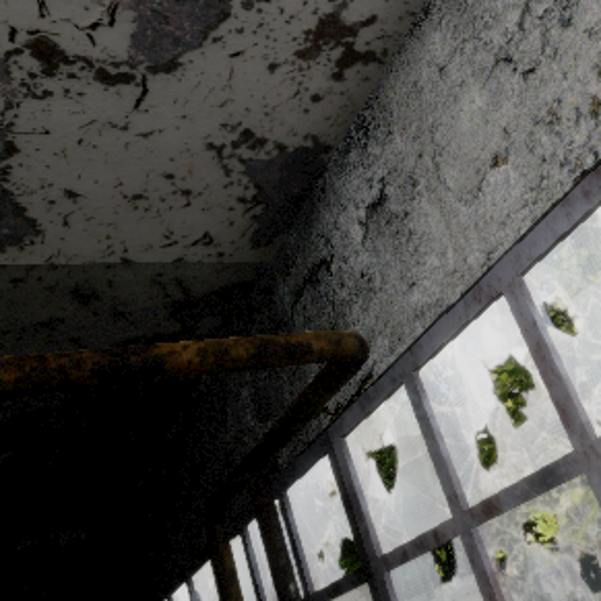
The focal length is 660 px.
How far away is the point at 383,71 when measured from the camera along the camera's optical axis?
15.9 ft

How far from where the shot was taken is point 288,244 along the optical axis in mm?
6397

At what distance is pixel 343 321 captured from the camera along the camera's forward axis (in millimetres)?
5535

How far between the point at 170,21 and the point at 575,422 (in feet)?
10.7

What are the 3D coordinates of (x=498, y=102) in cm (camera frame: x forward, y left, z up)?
(378, -119, 117)

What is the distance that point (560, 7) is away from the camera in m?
3.33

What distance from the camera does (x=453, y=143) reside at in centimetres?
417

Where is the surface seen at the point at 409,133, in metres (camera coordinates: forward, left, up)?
(4.58, -0.79, 1.17)

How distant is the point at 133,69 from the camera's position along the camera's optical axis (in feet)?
14.4

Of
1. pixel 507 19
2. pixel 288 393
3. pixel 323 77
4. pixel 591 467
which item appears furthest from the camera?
pixel 288 393

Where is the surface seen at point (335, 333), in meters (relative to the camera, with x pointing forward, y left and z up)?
(2.67, -0.16, -0.13)

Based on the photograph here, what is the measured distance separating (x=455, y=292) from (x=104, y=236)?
3003 millimetres

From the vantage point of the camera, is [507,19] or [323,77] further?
[323,77]

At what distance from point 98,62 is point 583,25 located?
2809 millimetres

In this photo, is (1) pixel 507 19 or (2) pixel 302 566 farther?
(2) pixel 302 566

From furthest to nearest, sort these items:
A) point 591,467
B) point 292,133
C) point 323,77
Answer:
point 292,133
point 323,77
point 591,467

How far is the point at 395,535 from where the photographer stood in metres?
22.3

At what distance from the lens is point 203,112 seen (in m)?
4.83

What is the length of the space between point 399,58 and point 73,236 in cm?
289

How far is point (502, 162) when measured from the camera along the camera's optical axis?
148 inches

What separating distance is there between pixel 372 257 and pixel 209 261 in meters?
1.95

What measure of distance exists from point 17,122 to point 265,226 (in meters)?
2.19
